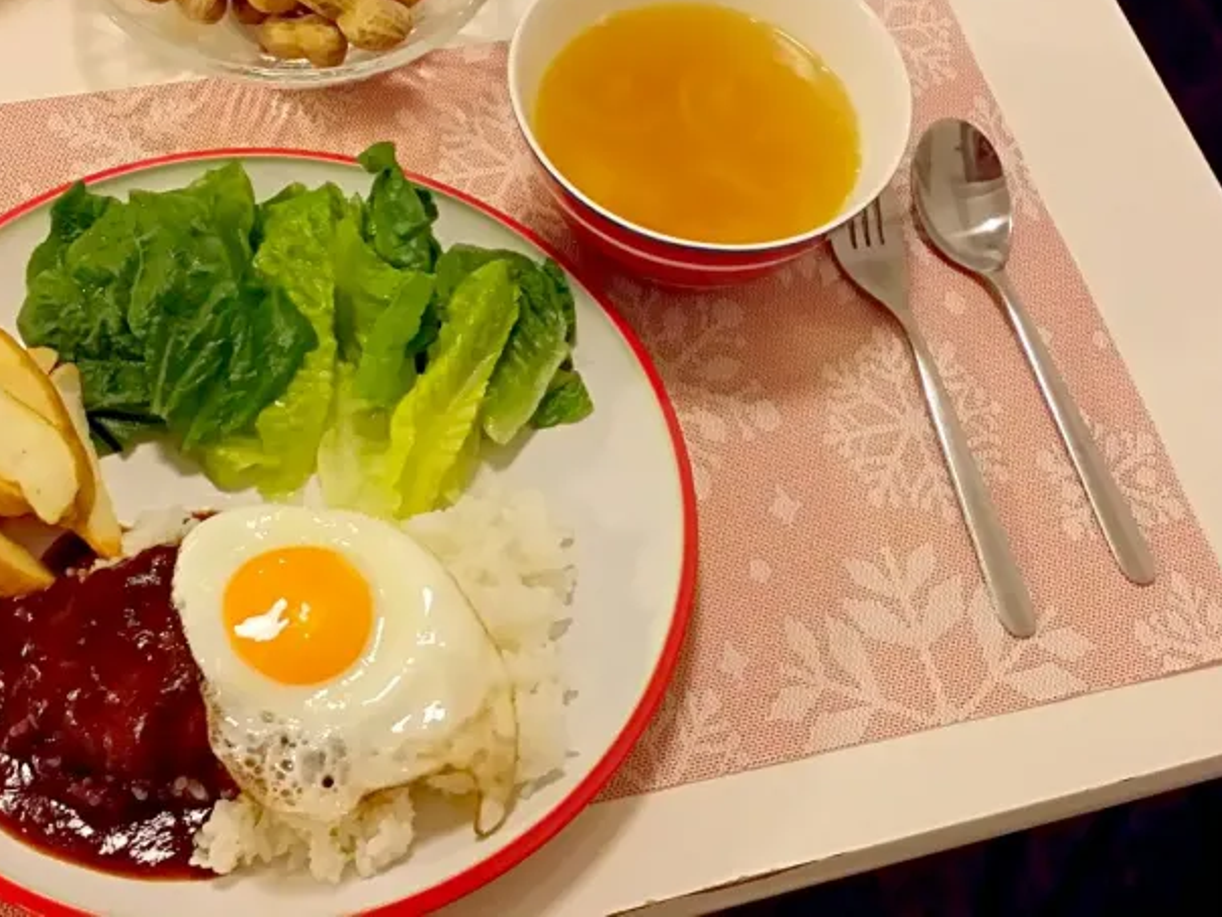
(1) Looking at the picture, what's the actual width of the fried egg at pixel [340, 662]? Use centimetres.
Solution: about 8.0 centimetres
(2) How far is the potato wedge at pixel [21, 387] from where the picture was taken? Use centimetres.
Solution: about 56.2 centimetres
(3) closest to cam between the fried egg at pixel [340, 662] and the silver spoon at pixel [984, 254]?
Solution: the fried egg
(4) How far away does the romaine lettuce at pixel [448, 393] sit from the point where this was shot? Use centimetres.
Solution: about 58.4 centimetres
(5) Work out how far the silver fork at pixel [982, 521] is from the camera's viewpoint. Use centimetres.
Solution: about 60.6 centimetres
